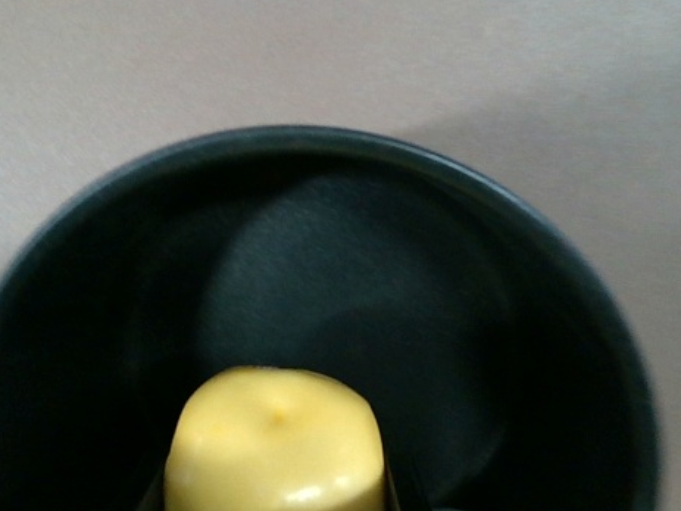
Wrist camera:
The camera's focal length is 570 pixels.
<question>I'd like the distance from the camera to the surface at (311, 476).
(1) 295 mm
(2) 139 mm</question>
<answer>(2) 139 mm</answer>
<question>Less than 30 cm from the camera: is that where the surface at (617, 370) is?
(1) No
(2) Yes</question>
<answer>(2) Yes</answer>
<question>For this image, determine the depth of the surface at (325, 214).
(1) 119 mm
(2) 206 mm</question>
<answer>(2) 206 mm</answer>
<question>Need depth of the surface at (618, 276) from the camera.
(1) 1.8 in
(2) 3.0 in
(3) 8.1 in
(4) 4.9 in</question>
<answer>(3) 8.1 in</answer>
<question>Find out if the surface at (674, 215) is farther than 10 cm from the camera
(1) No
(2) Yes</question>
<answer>(2) Yes</answer>
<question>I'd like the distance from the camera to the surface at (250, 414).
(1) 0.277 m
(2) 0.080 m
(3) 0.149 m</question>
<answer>(3) 0.149 m</answer>
